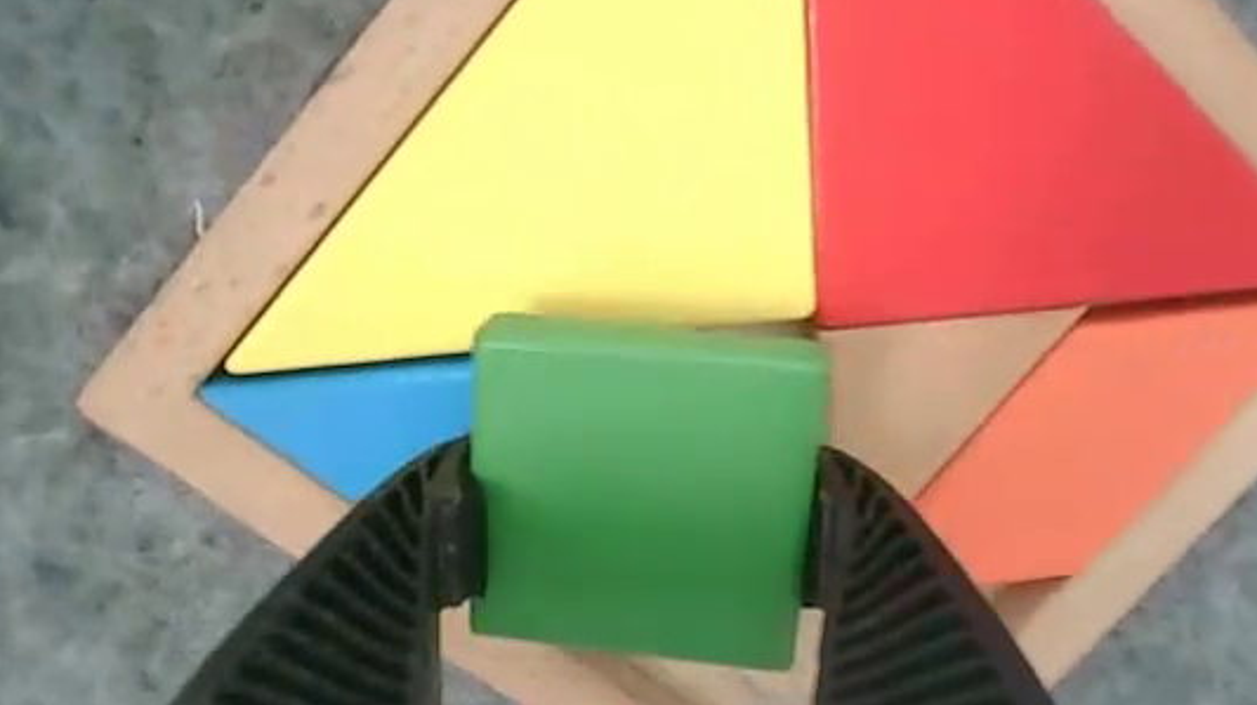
Question: Could you work out the distance between the tray seen at (390, 100) and the green square seen at (647, 456)? (in cm) A rough figure will do. Return JSON.
Answer: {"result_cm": 5}

Question: Could you work out the distance between the red triangle seen at (989, 100) and the yellow triangle seen at (590, 123)? (in cm) A rough figure will do. Return JSON.
Answer: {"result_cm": 5}

Question: how wide is the green square, more than 5 cm? Return JSON.
Answer: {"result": false}

Question: So how far away from us is the green square in this picture? (in cm) A rough figure will do. Return JSON.
Answer: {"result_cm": 11}

